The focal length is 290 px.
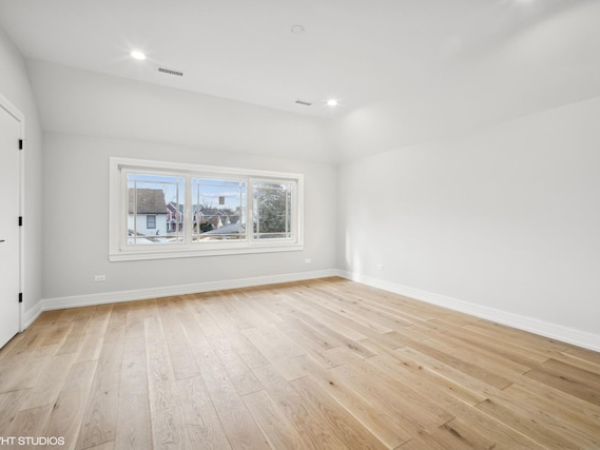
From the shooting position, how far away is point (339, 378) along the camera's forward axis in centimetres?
230

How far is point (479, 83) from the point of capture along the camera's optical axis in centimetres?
322

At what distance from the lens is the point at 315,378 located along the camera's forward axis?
2311 millimetres

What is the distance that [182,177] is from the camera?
508 cm

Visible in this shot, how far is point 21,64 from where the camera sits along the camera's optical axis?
3331mm

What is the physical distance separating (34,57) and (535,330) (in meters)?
6.40

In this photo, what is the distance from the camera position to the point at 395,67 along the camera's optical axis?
3.21m

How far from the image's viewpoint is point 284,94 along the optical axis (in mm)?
4041

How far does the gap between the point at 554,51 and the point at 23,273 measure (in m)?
5.90

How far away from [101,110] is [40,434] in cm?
380

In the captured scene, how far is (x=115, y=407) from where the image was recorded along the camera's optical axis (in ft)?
6.61

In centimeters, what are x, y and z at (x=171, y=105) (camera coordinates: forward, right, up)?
(424, -182, 170)

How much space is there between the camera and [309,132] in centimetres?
532

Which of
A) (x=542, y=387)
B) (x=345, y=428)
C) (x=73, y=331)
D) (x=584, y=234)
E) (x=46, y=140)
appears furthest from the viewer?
(x=46, y=140)

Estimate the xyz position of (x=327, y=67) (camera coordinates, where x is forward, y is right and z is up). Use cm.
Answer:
(329, 32, 179)

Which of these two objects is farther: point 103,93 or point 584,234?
point 103,93

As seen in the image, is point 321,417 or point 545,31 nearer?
point 321,417

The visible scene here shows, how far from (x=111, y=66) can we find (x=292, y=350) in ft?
12.4

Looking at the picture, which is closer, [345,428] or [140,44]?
[345,428]

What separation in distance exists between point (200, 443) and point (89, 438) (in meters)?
0.65

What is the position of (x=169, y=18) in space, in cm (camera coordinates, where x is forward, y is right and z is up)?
(259, -113, 180)

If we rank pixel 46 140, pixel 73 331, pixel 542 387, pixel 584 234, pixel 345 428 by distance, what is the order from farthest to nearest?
pixel 46 140, pixel 73 331, pixel 584 234, pixel 542 387, pixel 345 428

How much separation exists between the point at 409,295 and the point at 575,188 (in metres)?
2.59
